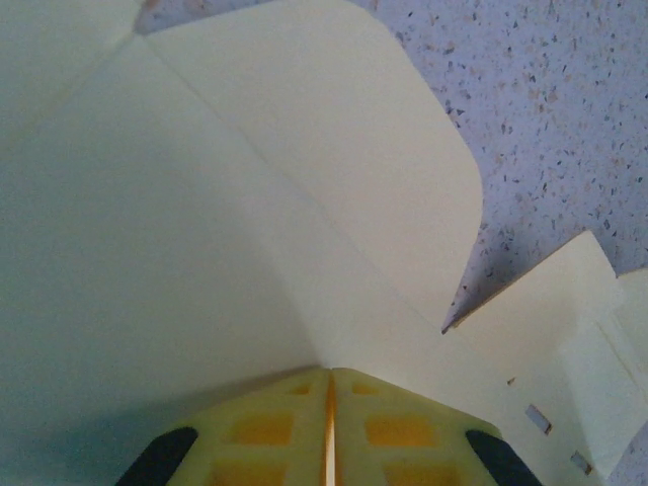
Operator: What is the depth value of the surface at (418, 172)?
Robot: The surface at (418, 172) is at a depth of 101 mm.
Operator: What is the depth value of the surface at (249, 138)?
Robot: The surface at (249, 138) is at a depth of 77 mm.
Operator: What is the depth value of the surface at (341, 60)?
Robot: The surface at (341, 60) is at a depth of 86 mm.
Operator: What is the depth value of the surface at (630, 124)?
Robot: The surface at (630, 124) is at a depth of 150 mm.
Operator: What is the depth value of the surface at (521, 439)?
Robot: The surface at (521, 439) is at a depth of 138 mm.
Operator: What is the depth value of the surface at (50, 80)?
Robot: The surface at (50, 80) is at a depth of 60 mm.
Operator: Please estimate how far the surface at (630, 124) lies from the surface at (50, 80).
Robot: The surface at (630, 124) and the surface at (50, 80) sit about 185 mm from each other.
